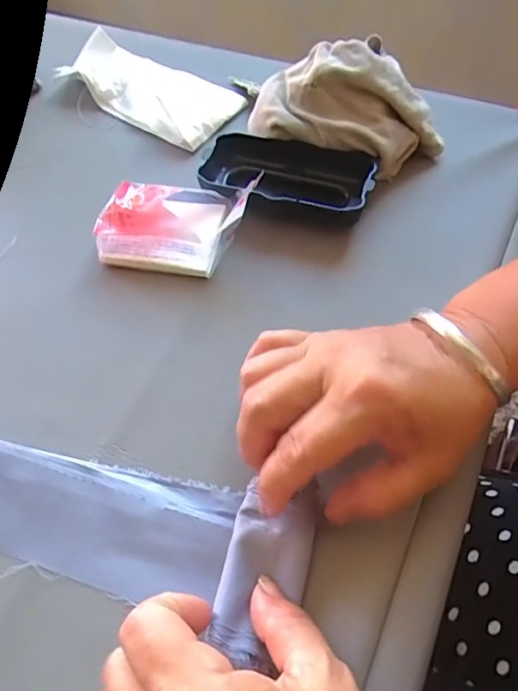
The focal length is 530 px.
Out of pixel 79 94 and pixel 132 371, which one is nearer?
pixel 132 371

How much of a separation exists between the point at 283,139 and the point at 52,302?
0.185 meters

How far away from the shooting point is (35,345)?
12.58 inches

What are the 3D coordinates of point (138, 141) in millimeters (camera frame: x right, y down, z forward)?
(-93, -156, 407)

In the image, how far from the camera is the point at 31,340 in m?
0.322

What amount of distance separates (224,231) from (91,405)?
131mm

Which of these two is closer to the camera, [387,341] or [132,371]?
[387,341]

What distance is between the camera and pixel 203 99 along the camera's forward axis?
1.357 feet

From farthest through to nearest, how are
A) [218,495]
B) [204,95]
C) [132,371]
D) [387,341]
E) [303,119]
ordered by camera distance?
[204,95]
[303,119]
[132,371]
[218,495]
[387,341]

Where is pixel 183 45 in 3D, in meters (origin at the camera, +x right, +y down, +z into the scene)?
(-0.067, -0.263, 0.464)

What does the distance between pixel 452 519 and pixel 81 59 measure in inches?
17.09

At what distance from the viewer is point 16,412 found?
29.5cm

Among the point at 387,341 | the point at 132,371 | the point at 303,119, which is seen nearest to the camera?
the point at 387,341

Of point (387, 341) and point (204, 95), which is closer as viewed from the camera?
point (387, 341)

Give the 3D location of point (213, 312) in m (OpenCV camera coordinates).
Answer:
(-0.027, -0.020, 0.319)

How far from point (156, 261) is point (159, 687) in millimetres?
232

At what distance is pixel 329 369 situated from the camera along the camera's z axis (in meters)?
0.217

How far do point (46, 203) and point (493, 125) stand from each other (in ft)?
1.092

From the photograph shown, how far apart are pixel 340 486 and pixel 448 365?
0.071m

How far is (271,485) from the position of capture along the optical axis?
21.9 cm

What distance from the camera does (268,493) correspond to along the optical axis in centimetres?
22.1

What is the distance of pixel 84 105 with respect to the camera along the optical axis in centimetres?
42.8

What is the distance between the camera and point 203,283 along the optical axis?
330mm
